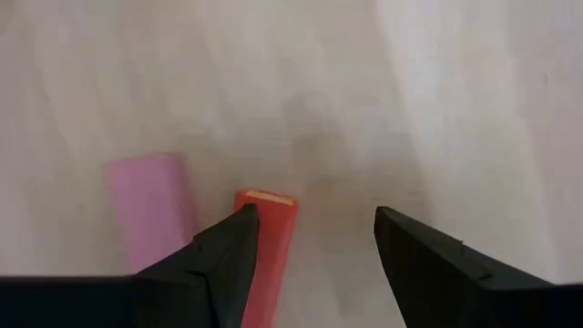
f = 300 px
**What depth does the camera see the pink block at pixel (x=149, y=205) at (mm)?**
116 millimeters.

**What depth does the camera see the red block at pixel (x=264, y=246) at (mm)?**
109 millimeters.

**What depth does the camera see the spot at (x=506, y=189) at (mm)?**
117 millimeters.

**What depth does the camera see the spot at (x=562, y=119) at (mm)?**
114 millimeters.

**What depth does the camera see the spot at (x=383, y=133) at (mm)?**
115 millimeters.

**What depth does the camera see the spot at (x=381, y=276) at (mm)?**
121 millimeters.

